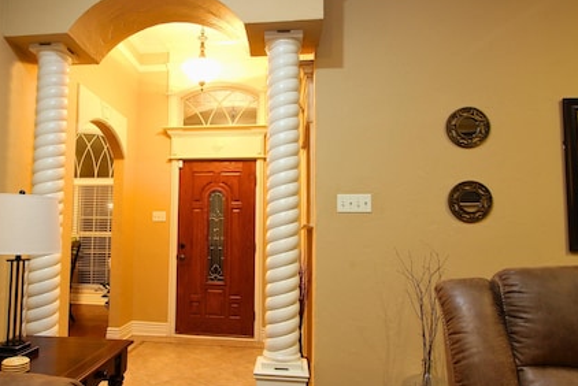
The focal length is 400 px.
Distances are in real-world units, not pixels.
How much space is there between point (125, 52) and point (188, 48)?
673mm

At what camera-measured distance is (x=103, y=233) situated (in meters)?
6.09

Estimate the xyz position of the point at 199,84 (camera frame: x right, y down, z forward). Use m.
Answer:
(-0.96, -1.14, 4.11)

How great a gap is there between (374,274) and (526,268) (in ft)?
3.95

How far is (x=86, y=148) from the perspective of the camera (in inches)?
216

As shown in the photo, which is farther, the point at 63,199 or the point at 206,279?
the point at 206,279

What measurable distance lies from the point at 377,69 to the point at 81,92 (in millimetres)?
2385

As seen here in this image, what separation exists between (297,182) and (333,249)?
0.49 meters

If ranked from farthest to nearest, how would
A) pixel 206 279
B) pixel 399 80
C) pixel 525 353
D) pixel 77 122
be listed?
1. pixel 206 279
2. pixel 77 122
3. pixel 399 80
4. pixel 525 353

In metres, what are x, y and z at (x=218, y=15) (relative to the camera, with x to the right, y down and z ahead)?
(-0.46, -1.13, 2.54)

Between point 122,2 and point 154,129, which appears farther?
point 154,129

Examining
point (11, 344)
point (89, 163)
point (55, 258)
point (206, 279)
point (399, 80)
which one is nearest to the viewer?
point (11, 344)

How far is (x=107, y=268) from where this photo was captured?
607cm

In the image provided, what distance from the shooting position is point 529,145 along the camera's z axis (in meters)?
2.62

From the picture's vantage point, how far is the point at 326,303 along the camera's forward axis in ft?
8.14

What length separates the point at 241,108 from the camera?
182 inches

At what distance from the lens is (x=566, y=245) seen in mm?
2577

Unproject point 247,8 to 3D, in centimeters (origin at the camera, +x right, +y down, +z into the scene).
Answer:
(-25, -106, 232)

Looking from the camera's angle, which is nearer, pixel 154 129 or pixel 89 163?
pixel 154 129

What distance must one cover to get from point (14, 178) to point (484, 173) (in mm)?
2925

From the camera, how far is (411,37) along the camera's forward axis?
105 inches

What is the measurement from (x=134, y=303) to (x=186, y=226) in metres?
1.06

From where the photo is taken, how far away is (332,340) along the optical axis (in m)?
2.46
